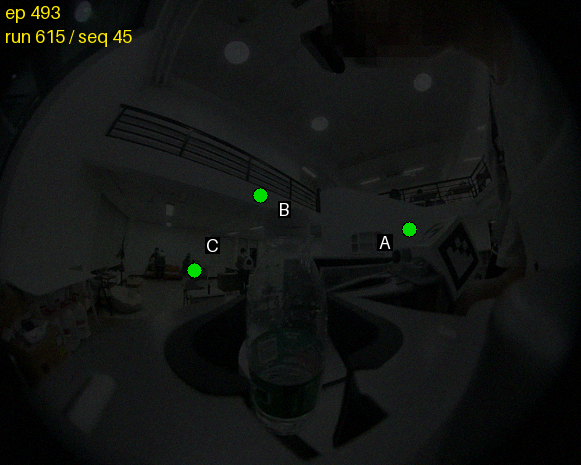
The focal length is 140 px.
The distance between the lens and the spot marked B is 3.15 m.
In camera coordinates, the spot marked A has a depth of 2.99 m.
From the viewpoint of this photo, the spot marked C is 5.50 m away.
